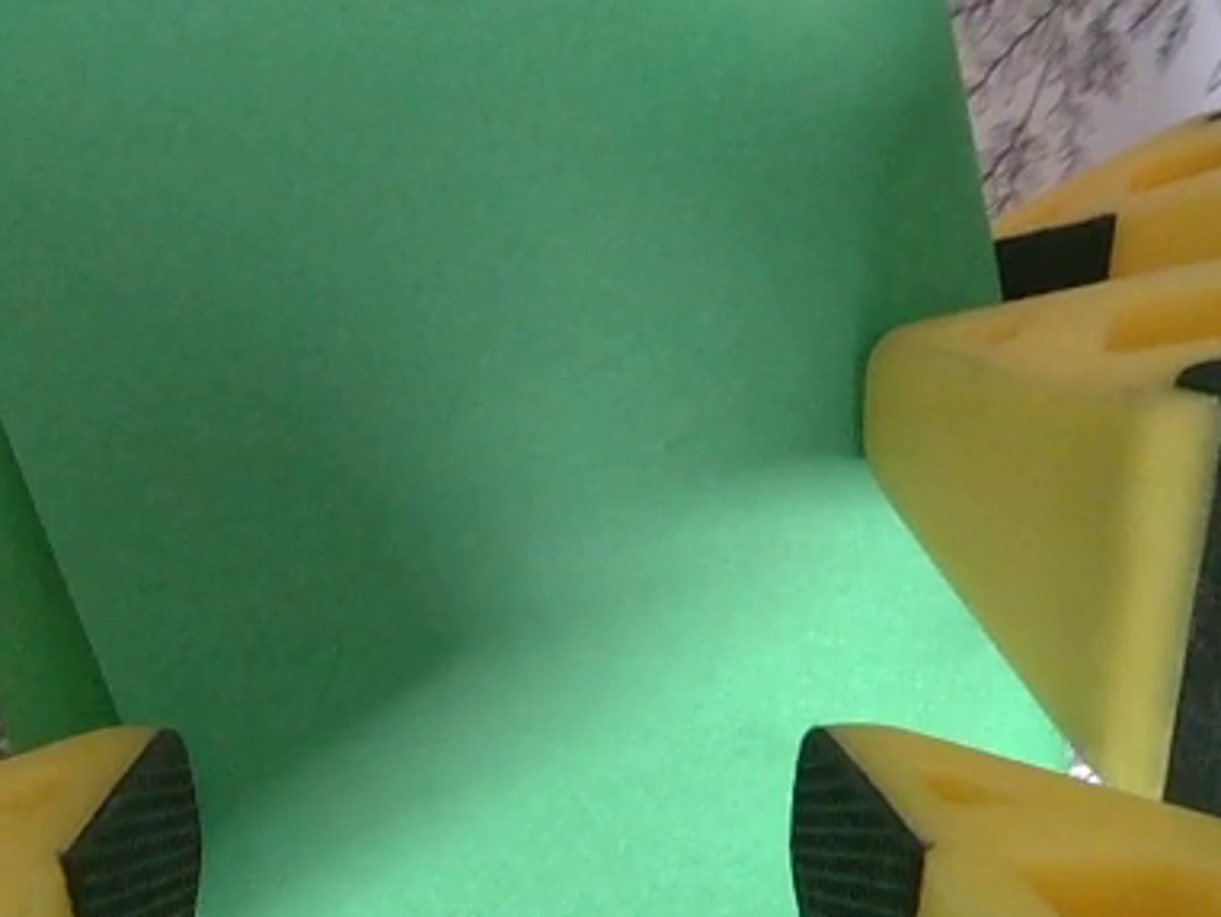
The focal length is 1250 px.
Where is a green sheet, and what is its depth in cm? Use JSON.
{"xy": [401, 55], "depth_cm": 10.1}
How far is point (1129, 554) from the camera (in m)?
0.09
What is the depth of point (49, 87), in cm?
9.2
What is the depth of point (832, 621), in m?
0.12
